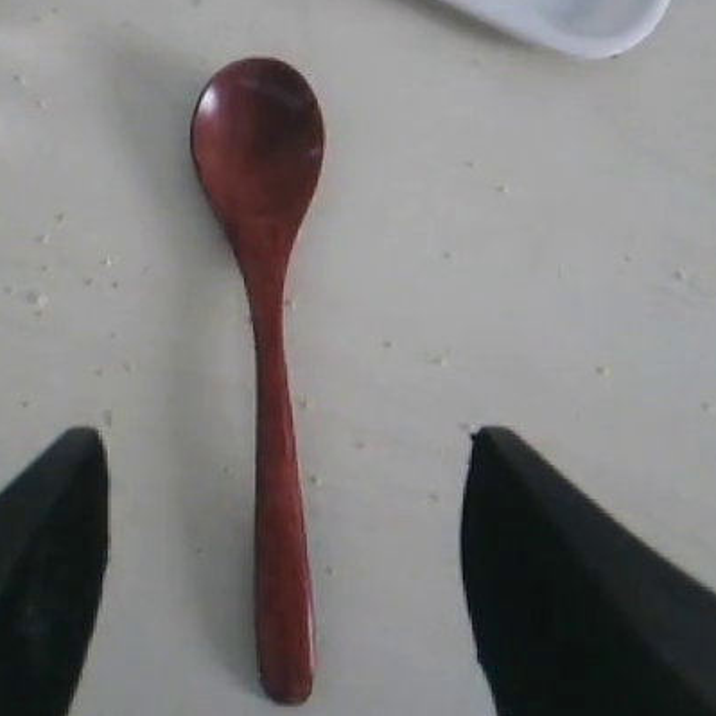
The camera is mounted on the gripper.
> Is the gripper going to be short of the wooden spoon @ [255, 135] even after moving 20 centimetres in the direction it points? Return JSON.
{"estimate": false}
